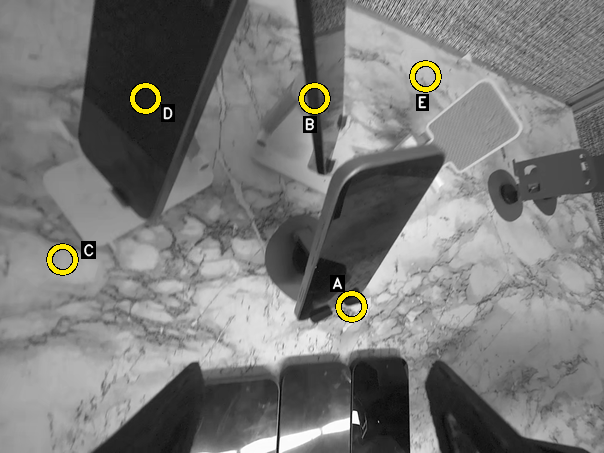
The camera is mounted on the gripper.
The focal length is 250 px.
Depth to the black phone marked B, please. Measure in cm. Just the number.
15.7
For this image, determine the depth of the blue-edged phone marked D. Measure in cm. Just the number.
13.6
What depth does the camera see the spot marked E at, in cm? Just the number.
39.5
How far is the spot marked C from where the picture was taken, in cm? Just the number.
20.1
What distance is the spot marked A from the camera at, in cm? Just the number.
27.4
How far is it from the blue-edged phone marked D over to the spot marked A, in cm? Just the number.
24.1
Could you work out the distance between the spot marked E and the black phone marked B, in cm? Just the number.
33.6
